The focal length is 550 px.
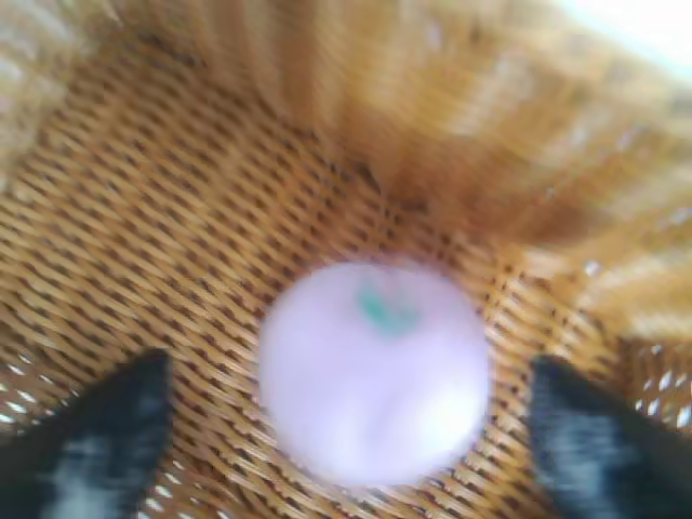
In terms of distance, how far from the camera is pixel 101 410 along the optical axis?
91 mm

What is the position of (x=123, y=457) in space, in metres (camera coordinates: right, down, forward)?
(-0.039, 0.036, 0.097)

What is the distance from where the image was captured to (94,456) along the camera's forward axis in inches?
3.40

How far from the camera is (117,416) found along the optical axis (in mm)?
94

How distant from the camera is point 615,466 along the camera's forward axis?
86 millimetres

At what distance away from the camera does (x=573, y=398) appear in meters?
0.10

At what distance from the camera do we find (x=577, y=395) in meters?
0.10

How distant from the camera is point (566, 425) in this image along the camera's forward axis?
0.10 metres

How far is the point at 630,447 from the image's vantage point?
0.275ft

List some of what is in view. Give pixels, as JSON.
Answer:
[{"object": "basket floor", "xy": [163, 216]}]

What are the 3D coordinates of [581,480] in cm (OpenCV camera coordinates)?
(4.0, 4.1, 9.7)
